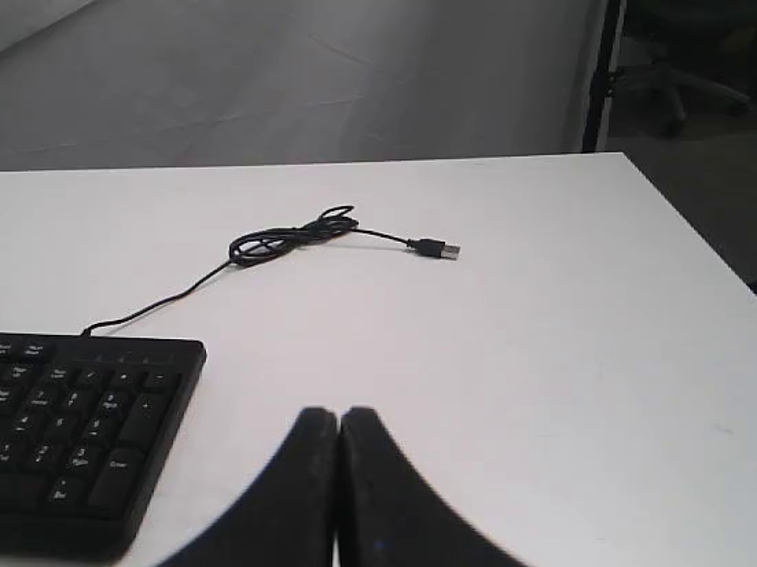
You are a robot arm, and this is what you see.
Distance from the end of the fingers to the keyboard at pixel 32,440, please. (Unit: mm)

259 millimetres

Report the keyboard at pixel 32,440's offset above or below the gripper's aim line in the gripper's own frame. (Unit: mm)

105 millimetres down

